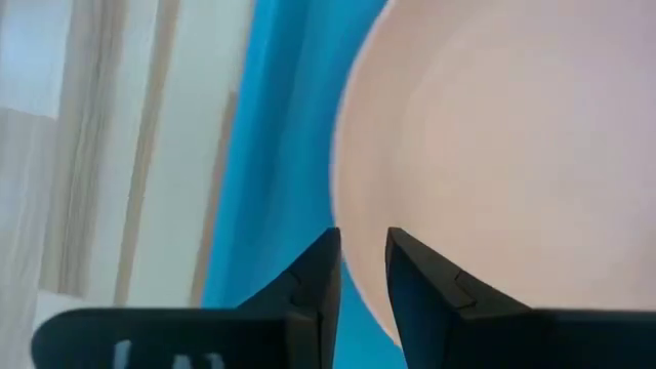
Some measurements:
(1) What's the depth to pixel [191, 123]?
[A] 23.9 cm [B] 16.5 cm
Solution: B
(2) Measure pixel [191, 123] to pixel [219, 242], straight line.
[A] 2.8 cm [B] 1.3 cm [C] 6.0 cm
Solution: C
(3) Tell me how far into the scene pixel [542, 300] sits, measured from the camera.
[A] 8.1 cm [B] 17.7 cm
Solution: B
(4) What's the camera's distance to pixel [488, 188]?
[A] 72.8 cm [B] 34.8 cm [C] 152.6 cm [D] 16.6 cm
Solution: D
(5) How far is pixel [219, 242] from where the picture was taken?
[A] 10.7 cm [B] 7.2 cm [C] 23.5 cm [D] 15.9 cm
Solution: D
(6) depth of pixel [462, 31]
[A] 15.0 cm [B] 31.1 cm [C] 44.8 cm [D] 21.6 cm
Solution: A
(7) need distance pixel [106, 99] to pixel [488, 188]
[A] 27.7 cm [B] 19.3 cm
Solution: B
